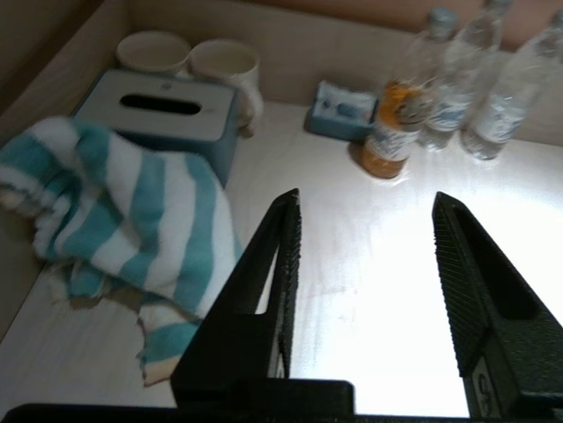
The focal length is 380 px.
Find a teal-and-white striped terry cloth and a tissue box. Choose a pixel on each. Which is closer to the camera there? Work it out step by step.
Teal-and-white striped terry cloth: at (126, 206), depth ≈ 33.9 cm
Tissue box: at (340, 118), depth ≈ 58.8 cm
Comparison: 33.9 < 58.8
Closer to the camera: teal-and-white striped terry cloth
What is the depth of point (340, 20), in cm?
53.6
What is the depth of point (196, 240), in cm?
35.3
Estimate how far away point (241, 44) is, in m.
0.548
